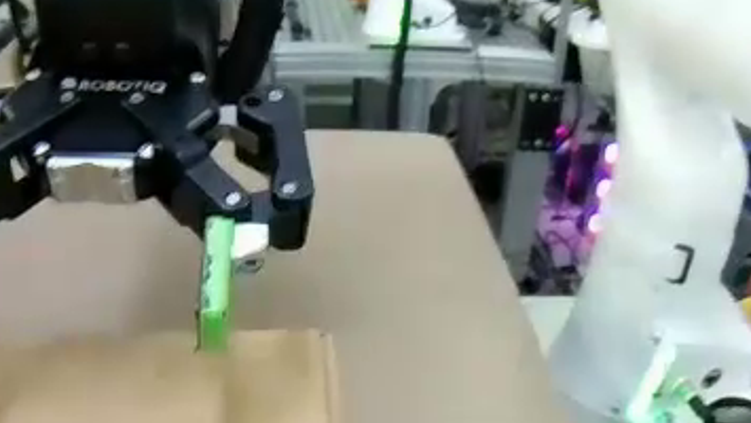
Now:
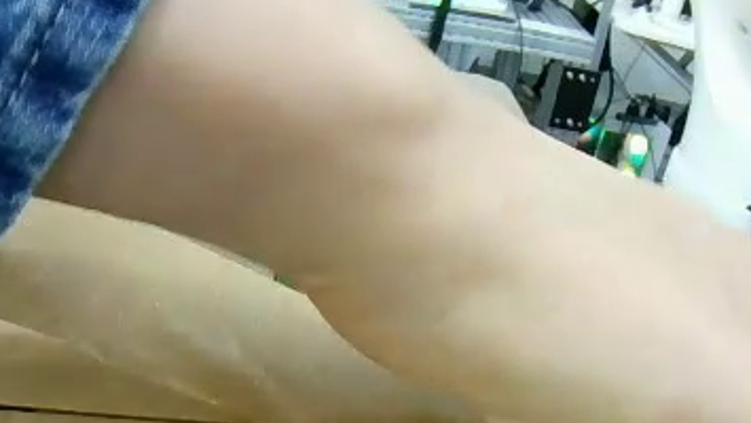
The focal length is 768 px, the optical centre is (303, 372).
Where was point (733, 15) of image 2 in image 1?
[643, 56]
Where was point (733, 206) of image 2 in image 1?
[660, 245]
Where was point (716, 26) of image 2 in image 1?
[629, 67]
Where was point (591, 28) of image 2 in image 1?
[550, 46]
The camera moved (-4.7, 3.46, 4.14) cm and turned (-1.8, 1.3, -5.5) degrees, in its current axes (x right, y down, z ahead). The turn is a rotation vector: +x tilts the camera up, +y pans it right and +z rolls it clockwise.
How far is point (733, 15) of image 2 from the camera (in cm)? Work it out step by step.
Match in image 1: (643, 56)
Lens distortion: too large to triangulate
Depth ~ 44.7 cm
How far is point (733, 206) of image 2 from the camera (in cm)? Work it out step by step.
Match in image 1: (660, 245)
Lens distortion: too large to triangulate
Depth ~ 49.5 cm
